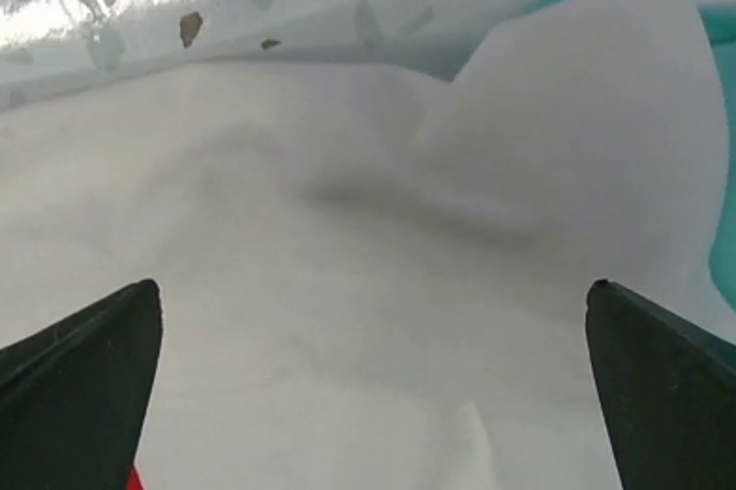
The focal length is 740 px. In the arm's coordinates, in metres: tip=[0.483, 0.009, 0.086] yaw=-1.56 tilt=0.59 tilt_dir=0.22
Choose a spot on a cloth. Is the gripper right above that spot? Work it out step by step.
Cloth: pixel (374, 243)
Where the gripper would land: (409, 201)
Error right in the picture ≈ -0.011 m
Error up in the picture ≈ -0.014 m
Picture right, in the arm's axes = (cos(yaw), sin(yaw)) = (cos(-1.56), sin(-1.56)) = (0.011, -1.000)
Picture up, in the arm's axes = (-sin(yaw), cos(yaw)) = (1.000, 0.011)
Move = error right × picture right + error up × picture up = -0.011 × (0.011, -1.000) + (-0.014) × (1.000, 0.011) = (-0.014, 0.011) m
Goal = tip + move = (0.483, 0.009) + (-0.014, 0.011) = (0.469, 0.020) m
Distance to move = √((-0.014)² + 0.011²) = 0.018 m
Lined up (within 0.02 m)? 0.018 < 0.02, so yes
